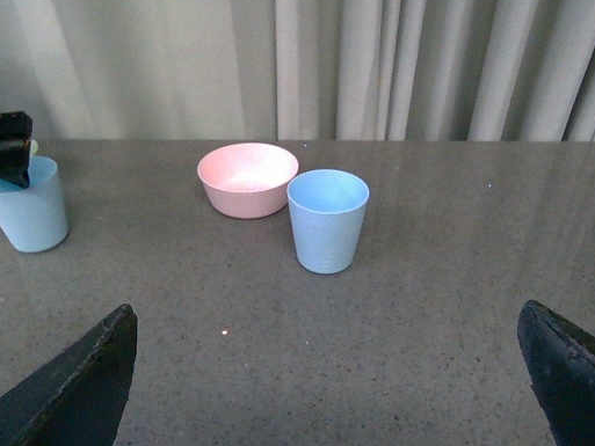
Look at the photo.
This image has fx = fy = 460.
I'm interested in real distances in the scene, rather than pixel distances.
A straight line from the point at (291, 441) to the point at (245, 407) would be 4.3 centimeters long.
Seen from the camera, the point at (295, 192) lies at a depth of 45.4 centimeters.
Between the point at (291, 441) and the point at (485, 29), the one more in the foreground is the point at (291, 441).
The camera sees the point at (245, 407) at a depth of 34.3 centimeters.
